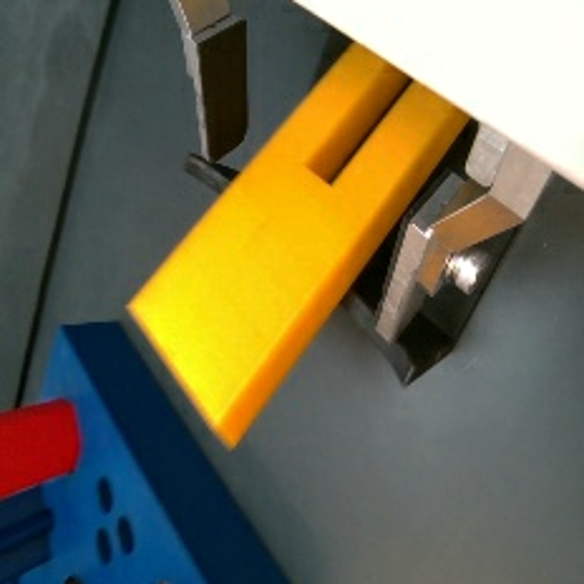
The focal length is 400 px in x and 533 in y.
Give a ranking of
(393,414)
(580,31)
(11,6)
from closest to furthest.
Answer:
(580,31) → (393,414) → (11,6)

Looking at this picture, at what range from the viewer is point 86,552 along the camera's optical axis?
0.880ft

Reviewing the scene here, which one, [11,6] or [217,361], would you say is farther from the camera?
[11,6]

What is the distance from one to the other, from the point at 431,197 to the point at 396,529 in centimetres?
14.7

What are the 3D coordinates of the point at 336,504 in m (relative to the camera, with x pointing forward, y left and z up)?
(0.223, -0.025, -0.090)

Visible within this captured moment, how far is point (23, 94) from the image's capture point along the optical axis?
32.6 cm

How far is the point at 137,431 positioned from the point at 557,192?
0.252m

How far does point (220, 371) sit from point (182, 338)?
17 millimetres

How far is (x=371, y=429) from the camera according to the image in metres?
0.212

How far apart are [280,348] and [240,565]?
0.487 feet

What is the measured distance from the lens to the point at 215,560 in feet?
0.728

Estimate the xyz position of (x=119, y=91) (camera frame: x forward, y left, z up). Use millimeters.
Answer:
(325, 145, 126)

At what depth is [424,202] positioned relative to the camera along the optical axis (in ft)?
0.372

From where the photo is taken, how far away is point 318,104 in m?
0.167

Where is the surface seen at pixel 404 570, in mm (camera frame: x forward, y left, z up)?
(203, -58, -107)

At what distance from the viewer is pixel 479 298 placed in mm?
182

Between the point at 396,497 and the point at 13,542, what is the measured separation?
267 mm

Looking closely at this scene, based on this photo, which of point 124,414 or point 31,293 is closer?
point 124,414

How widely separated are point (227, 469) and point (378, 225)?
178mm

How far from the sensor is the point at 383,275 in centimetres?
19.4

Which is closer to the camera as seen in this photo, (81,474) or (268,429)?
(268,429)

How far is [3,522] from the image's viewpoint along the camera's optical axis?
27.3 cm

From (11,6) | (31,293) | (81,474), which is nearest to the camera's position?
(81,474)
